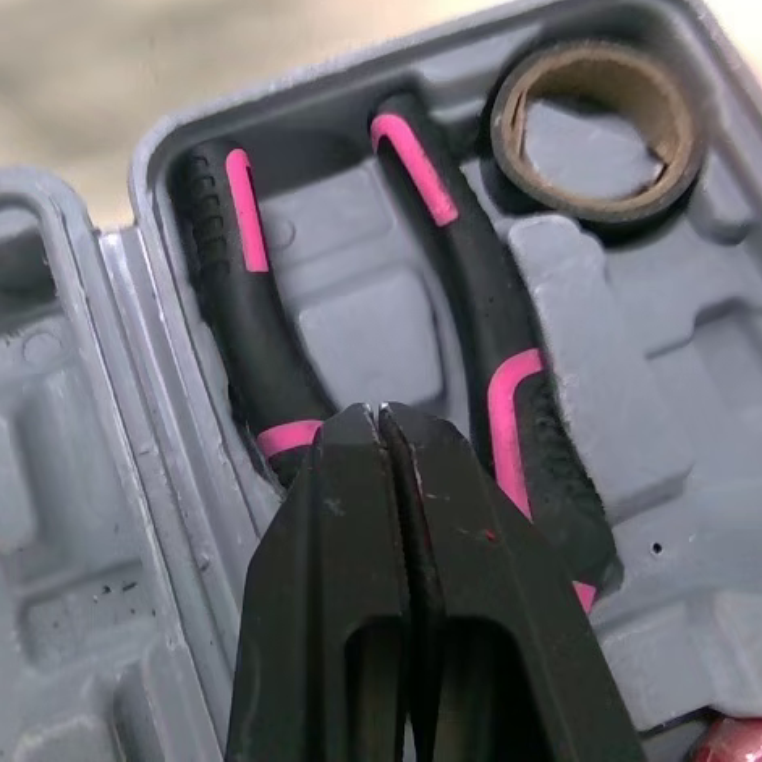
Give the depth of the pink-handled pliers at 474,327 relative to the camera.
11.0 cm
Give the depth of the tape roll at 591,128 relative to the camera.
11.8 cm
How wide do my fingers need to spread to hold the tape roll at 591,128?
3.8 cm
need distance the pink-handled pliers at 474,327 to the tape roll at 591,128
4.6 cm
